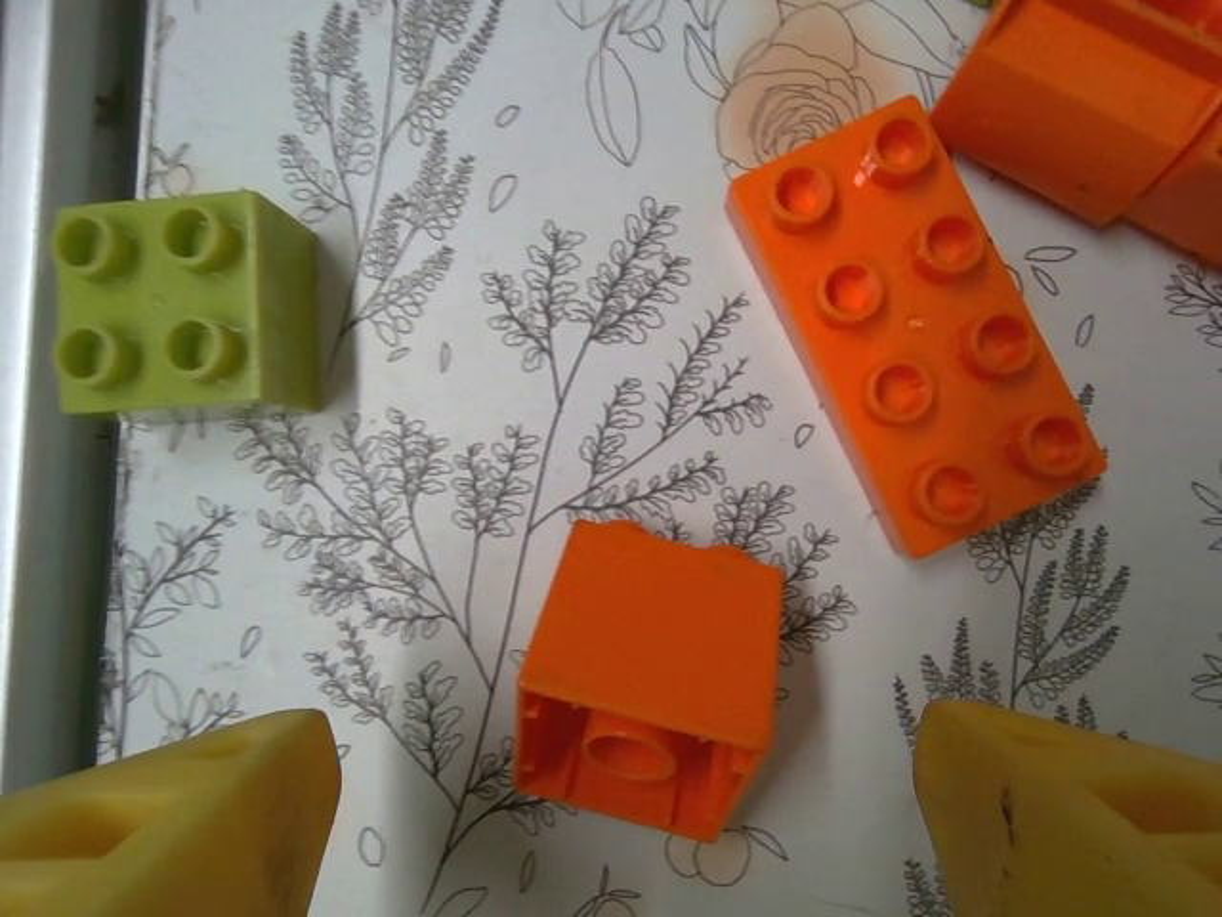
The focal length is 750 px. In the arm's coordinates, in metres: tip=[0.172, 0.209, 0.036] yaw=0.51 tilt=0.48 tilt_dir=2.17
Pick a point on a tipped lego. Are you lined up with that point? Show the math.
Tipped lego: pixel (650, 669)
Spot straight below the gripper: (627, 730)
Offset right in the image ~ 0.003 m
Offset up in the image ~ 0.009 m
Image right, in the arm's axes = (cos(yaw), sin(yaw)) = (cos(0.51), sin(0.51)) = (0.873, 0.488)
Image up, in the arm's axes = (-sin(yaw), cos(yaw)) = (-0.488, 0.873)
Move = offset right * image right + offset up * image up = 0.003 * (0.873, 0.488) + 0.009 * (-0.488, 0.873) = (-0.002, 0.009) m
New position = tip + move = (0.172, 0.209) + (-0.002, 0.009) = (0.170, 0.218) m
Length of the move = sqrt((-0.002)**2 + 0.009**2) = 0.009 m
Lined up (within 0.02 m)? 0.009 < 0.02, so yes
